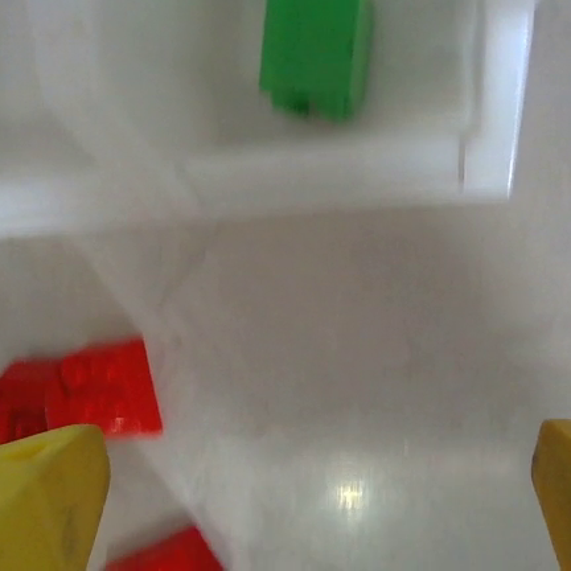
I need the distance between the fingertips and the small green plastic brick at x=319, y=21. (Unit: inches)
About 5.2 inches straight-line.
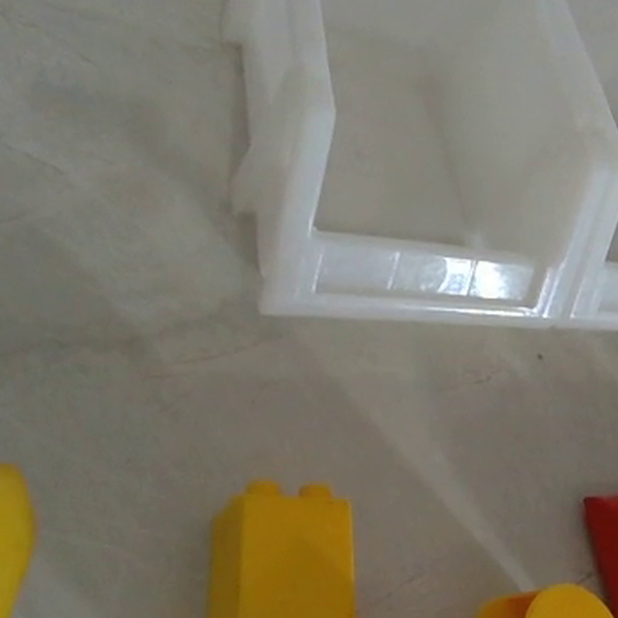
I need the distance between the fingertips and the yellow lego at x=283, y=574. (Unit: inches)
About 4.1 inches straight-line.
